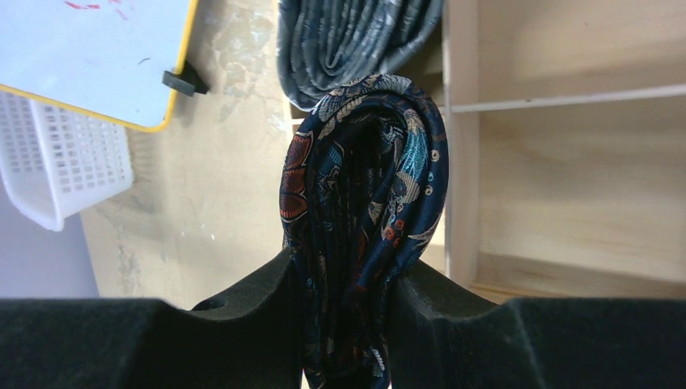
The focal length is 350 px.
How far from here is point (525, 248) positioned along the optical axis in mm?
206

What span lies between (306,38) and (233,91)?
0.175m

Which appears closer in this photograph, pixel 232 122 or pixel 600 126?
pixel 600 126

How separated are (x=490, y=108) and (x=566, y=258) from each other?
0.309 ft

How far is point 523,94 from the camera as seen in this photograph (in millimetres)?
189

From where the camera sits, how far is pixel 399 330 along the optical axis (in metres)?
0.088

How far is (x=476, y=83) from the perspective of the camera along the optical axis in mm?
197

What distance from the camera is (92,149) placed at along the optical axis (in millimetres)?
439

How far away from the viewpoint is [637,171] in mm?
167

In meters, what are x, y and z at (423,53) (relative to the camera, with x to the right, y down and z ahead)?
(0.044, -0.088, 0.208)

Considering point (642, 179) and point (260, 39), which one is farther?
point (260, 39)

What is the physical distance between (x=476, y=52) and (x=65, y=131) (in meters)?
0.456

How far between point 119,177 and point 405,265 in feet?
1.673

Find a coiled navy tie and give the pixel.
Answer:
[365, 194]

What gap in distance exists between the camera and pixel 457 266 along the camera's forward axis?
0.643 ft

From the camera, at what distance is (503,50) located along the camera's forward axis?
0.624 feet

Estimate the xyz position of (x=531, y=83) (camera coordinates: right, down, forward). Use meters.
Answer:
(0.097, -0.063, 0.186)

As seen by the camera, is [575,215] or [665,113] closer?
[665,113]
